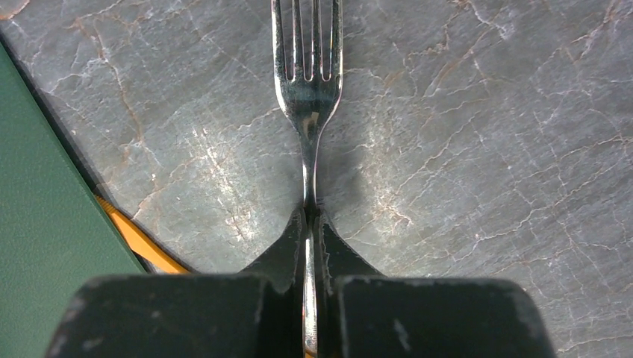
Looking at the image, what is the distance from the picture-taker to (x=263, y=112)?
13.4 cm

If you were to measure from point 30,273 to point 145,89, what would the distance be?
12.2cm

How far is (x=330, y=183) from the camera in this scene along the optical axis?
0.481ft

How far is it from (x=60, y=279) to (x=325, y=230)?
0.152m

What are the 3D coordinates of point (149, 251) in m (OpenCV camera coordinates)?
(-0.082, 0.035, 0.159)

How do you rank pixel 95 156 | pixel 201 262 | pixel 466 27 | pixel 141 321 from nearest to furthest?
1. pixel 141 321
2. pixel 466 27
3. pixel 95 156
4. pixel 201 262

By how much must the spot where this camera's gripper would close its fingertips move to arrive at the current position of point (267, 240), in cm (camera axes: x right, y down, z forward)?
(-2.2, 1.3, 0.9)

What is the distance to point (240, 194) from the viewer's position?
0.149 metres

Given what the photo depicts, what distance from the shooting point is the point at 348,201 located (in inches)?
5.91

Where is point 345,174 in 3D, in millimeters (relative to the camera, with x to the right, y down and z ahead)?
(14, -2, 145)

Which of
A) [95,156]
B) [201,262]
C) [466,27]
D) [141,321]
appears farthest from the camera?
[201,262]

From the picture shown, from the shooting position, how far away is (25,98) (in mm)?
126

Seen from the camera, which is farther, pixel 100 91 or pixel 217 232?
pixel 217 232

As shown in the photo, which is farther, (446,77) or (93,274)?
(93,274)

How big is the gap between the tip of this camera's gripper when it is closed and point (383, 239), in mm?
38

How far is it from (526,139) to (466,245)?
56 millimetres

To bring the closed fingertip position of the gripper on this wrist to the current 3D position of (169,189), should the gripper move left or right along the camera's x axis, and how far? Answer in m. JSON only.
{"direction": "left", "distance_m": 0.065}

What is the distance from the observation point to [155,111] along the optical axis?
0.134 metres

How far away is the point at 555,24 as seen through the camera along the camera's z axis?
120 mm

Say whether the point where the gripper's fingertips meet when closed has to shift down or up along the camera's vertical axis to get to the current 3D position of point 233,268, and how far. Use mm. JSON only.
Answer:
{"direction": "down", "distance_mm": 29}

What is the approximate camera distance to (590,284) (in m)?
0.169

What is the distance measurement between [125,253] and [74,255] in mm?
28

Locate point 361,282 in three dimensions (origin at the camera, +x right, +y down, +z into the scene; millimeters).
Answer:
(5, 11, 34)

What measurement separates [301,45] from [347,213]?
3.02 inches

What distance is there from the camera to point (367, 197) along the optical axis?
0.149m

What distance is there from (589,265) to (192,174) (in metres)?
0.202
